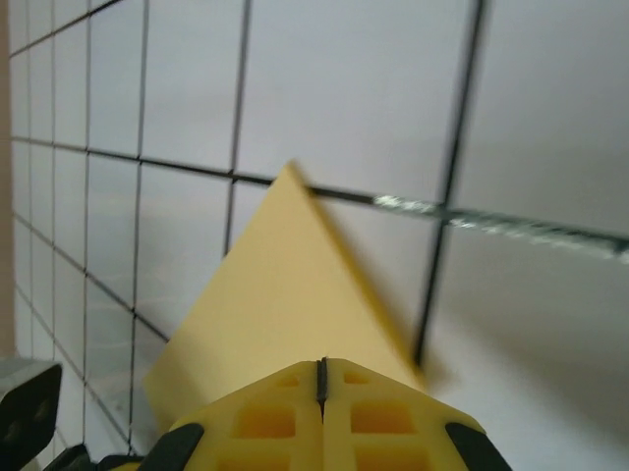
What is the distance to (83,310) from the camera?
1.094ft

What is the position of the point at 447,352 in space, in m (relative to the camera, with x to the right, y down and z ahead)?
(0.037, 0.031, 0.107)

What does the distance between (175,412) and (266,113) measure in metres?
0.177

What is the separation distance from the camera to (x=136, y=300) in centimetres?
25.3

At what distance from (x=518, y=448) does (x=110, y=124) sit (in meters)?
0.290

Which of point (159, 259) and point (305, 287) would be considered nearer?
point (305, 287)

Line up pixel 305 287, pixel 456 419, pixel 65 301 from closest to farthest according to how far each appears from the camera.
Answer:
pixel 456 419 → pixel 305 287 → pixel 65 301

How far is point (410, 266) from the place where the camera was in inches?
4.48

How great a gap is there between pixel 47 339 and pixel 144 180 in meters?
0.313

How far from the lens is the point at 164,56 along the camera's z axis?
0.209 meters

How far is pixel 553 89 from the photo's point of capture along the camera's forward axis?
3.40 inches

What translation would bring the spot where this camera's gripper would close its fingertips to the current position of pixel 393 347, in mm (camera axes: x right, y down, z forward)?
(22, -1, 26)

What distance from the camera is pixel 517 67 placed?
9.1 cm

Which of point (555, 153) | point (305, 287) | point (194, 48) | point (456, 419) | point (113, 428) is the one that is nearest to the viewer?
point (456, 419)

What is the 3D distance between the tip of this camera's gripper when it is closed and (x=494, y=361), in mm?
44

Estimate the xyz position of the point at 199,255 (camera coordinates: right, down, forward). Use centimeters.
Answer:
(-5.8, 0.8, 19.5)

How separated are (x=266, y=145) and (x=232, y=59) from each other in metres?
0.046

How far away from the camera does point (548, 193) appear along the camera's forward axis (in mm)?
88

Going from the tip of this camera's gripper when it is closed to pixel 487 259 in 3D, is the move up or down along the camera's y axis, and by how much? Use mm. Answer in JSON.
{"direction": "up", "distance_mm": 29}

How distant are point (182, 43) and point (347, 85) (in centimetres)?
11.6

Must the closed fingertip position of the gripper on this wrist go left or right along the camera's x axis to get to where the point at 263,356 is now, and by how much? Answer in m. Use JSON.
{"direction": "left", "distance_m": 0.023}

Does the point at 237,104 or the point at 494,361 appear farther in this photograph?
the point at 237,104

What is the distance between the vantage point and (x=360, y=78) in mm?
122

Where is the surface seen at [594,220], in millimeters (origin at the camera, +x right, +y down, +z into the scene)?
(60, -4, 83)

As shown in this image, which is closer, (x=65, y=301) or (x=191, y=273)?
(x=191, y=273)

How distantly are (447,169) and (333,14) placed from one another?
0.068 m

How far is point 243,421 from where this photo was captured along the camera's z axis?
6.9 cm
